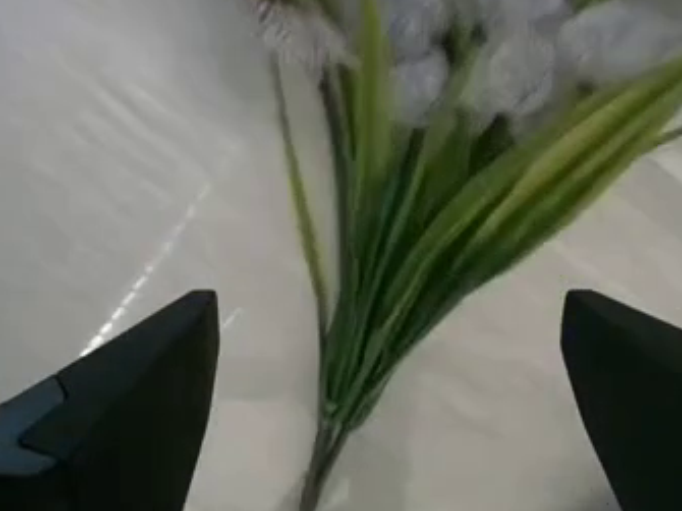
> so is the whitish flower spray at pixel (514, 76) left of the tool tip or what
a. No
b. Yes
a. No
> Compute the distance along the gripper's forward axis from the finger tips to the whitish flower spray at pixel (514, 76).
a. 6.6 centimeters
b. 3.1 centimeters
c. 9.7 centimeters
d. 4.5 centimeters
d. 4.5 centimeters
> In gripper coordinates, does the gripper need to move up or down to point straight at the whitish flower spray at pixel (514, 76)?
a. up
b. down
a. up
